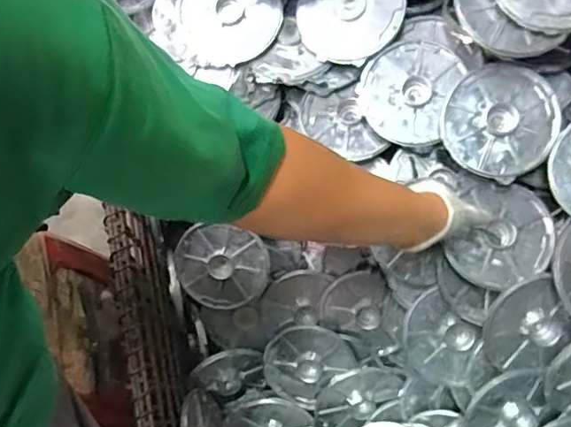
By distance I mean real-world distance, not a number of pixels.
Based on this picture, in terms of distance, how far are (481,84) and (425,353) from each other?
355 mm

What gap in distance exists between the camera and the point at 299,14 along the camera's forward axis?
0.723 metres

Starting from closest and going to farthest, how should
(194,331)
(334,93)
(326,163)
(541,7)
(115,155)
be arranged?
(115,155) < (326,163) < (541,7) < (334,93) < (194,331)

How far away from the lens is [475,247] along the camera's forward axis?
0.654 meters

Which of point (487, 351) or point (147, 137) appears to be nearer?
point (147, 137)

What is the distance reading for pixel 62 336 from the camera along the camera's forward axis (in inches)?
24.18

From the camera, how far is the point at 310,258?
2.661ft

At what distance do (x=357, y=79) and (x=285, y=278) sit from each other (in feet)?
0.996

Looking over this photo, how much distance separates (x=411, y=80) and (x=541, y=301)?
32.1 cm

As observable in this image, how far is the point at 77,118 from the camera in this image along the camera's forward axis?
235 millimetres

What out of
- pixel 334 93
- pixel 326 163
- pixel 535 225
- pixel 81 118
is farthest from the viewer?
pixel 334 93

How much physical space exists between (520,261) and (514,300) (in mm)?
52

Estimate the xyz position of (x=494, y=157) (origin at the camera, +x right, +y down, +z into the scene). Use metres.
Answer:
(0.260, -0.068, 0.654)

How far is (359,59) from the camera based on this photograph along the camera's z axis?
69.5cm

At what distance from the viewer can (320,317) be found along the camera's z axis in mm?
793

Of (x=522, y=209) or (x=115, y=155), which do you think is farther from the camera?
(x=522, y=209)

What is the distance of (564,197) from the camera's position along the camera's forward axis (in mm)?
626

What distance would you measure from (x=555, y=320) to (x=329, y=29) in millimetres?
468

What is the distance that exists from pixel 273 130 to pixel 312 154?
51 millimetres

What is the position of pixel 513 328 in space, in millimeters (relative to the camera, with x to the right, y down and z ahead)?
(282, 143, 637)

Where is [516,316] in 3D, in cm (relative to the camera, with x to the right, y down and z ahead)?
(28.5, 12.7, 63.4)

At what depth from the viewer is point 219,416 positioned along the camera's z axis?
2.633 feet

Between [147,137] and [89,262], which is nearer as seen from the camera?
[147,137]
